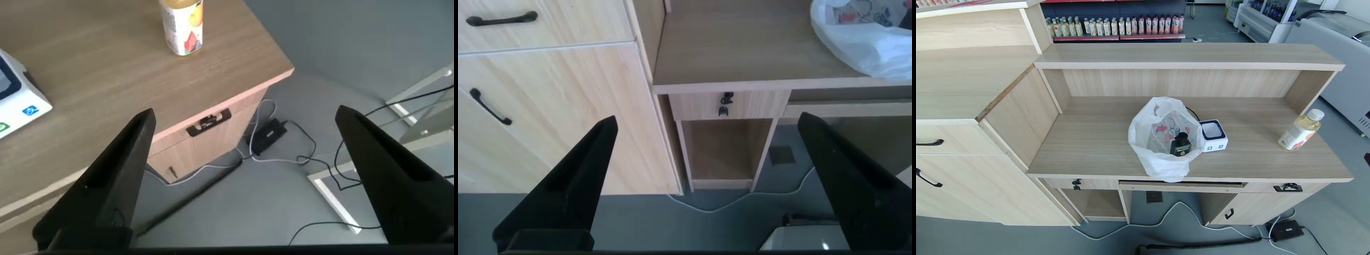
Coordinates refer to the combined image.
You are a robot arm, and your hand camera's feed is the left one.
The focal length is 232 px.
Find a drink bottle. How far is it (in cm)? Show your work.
Pixel: (183, 24)
Endpoints: (164, 28), (202, 28)
Size in pixels = 202 − 164 = 38 px
Physical size ≈ 6.4 cm
Distance from the camera = focal length × physical size ÷ size in pixels = 232 × 6.4 ÷ 38 = 39.1 cm
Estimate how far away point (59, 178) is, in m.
0.347
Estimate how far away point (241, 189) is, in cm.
110.3
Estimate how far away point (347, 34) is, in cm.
159.6
